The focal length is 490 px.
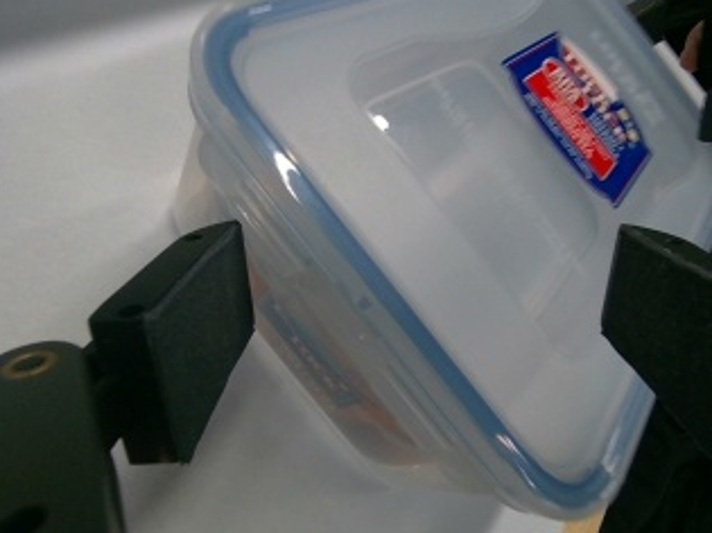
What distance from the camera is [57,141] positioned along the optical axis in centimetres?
14.3

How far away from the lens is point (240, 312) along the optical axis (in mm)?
106

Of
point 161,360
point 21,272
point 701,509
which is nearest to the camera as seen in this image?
point 161,360

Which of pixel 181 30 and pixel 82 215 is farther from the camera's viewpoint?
pixel 181 30

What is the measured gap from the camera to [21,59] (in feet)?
0.485

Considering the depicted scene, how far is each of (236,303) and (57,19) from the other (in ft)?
0.395

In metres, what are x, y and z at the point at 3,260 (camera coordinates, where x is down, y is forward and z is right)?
(-0.001, 0.126, -0.085)

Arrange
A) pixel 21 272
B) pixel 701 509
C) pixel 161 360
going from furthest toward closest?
pixel 701 509
pixel 21 272
pixel 161 360

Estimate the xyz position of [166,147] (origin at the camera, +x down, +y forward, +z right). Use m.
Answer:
(-0.037, 0.157, -0.059)

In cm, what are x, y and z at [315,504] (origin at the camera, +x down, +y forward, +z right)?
(6.5, 13.5, -1.1)

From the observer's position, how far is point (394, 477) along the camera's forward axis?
0.148 metres

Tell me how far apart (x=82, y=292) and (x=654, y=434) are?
0.990ft

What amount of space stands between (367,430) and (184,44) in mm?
145

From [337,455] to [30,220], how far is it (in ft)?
0.339

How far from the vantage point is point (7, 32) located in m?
0.149

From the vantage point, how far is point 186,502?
0.123 metres

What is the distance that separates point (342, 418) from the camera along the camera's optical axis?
13.9cm

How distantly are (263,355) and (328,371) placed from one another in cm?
1.9

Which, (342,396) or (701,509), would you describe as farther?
(701,509)

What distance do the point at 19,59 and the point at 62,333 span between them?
8.3 cm

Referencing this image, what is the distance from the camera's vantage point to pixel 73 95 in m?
0.151

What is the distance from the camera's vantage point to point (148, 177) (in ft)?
0.496

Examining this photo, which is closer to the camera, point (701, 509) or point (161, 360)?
point (161, 360)
